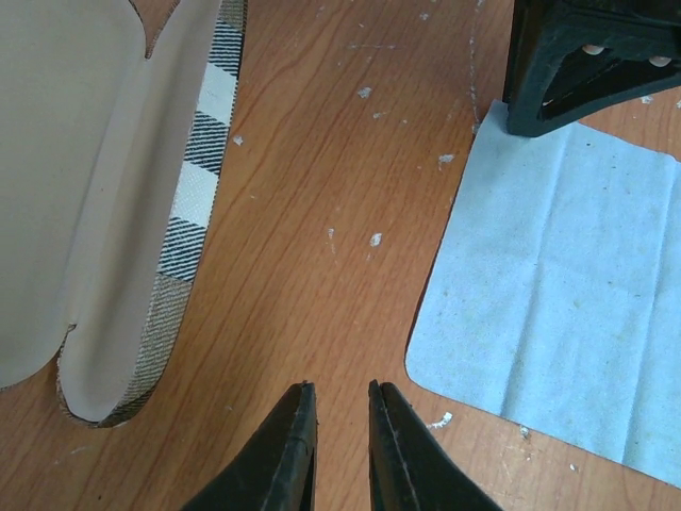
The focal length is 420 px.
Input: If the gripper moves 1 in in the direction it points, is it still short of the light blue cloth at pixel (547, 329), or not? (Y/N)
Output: Y
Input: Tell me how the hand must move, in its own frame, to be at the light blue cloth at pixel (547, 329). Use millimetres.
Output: right: 81 mm, down: 23 mm, forward: 66 mm
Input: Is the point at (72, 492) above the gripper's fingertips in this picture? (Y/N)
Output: N
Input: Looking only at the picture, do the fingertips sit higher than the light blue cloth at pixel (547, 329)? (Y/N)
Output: N
